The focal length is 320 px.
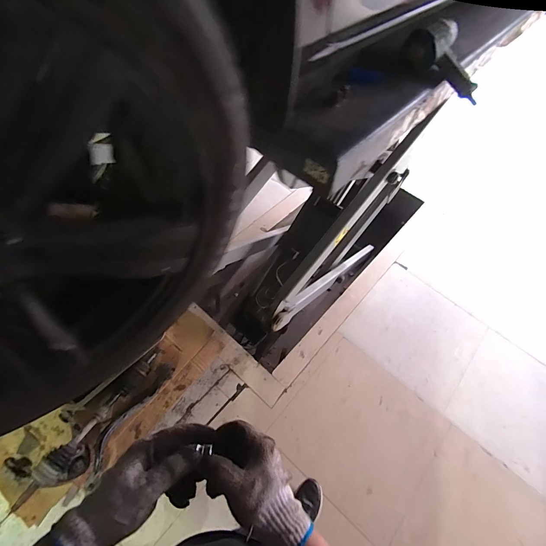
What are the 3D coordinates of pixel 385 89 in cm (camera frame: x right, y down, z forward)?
(23.0, -37.6, 65.9)

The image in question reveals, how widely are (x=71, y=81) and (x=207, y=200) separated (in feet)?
0.591

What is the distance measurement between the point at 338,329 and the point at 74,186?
141.7cm

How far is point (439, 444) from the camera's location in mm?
1285

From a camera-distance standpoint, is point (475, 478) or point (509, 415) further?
point (509, 415)

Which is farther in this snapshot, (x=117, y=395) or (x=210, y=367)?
(x=210, y=367)

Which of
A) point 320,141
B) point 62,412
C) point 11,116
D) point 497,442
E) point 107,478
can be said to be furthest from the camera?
point 497,442

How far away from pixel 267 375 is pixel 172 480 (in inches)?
44.11

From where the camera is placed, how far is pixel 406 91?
2.170 ft

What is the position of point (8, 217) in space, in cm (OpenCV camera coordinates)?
(-22.7, -4.7, 27.7)

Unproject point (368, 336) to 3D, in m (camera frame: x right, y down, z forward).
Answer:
(0.463, 0.308, 1.565)

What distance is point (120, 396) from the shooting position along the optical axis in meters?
1.287

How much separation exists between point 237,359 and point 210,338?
157 mm

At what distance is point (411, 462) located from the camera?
1.262 metres

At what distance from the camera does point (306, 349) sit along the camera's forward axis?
1500 millimetres

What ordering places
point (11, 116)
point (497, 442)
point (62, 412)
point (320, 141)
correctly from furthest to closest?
point (497, 442), point (62, 412), point (320, 141), point (11, 116)

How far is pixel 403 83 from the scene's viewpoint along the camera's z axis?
0.670 metres

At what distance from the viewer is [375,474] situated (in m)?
1.242

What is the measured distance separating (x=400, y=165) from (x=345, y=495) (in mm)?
1436

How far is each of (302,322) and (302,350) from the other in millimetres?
379

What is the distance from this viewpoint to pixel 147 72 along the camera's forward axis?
24.9 centimetres

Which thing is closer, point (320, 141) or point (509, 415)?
point (320, 141)

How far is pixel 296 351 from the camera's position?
1.489 m
